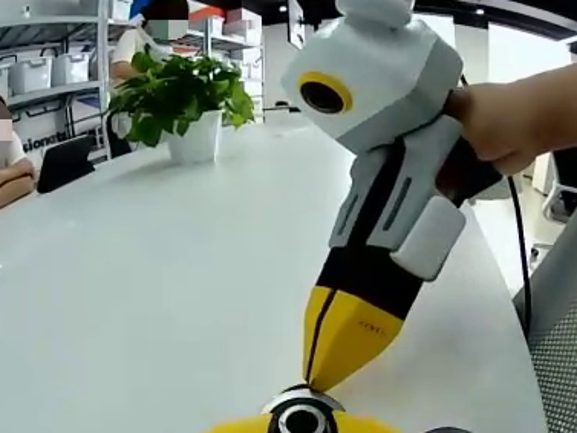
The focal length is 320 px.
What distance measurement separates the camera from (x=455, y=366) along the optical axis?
0.154m

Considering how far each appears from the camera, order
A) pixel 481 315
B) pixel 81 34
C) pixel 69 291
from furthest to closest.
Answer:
pixel 81 34 → pixel 69 291 → pixel 481 315

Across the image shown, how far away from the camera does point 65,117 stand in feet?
7.571

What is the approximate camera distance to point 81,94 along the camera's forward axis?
216.1 centimetres

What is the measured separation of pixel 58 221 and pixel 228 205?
0.319m

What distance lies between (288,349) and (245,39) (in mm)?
4642

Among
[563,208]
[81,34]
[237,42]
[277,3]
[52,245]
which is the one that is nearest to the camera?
[52,245]

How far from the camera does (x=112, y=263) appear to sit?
29.8 cm

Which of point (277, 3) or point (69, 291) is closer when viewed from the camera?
point (69, 291)

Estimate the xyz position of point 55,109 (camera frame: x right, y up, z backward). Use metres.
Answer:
(-2.042, 1.029, -2.209)

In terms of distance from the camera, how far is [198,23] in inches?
126.99

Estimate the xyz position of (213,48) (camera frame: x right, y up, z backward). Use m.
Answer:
(-1.020, 2.280, -3.860)

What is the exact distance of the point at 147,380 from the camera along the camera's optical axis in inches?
6.20

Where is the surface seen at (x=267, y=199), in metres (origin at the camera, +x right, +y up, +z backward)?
(-0.030, 0.024, -0.456)

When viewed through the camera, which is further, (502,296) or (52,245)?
(52,245)

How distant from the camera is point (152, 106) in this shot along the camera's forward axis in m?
0.694

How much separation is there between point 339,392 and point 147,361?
0.116 metres

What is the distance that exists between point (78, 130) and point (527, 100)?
3116 millimetres

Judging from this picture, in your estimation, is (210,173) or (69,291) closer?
(69,291)

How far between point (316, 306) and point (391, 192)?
65 mm

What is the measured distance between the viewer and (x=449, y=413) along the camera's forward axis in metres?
0.124

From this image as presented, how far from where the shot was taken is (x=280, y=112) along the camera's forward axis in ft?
6.807

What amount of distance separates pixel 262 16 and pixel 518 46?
4512 millimetres
